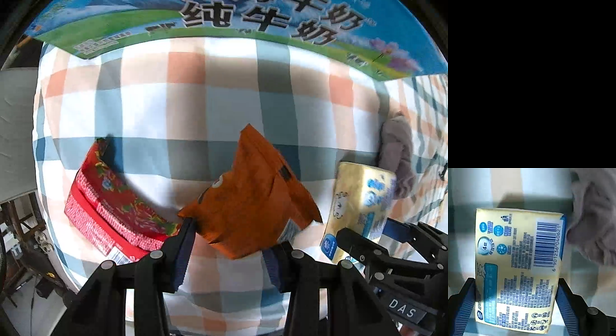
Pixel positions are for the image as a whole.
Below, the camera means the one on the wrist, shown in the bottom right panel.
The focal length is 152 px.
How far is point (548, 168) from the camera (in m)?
0.111
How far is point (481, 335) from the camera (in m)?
0.185
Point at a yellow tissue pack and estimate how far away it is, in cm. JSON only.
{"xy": [519, 264], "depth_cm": 9.7}
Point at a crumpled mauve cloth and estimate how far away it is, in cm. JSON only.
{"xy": [602, 213], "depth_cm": 10.1}
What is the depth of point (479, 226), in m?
0.098
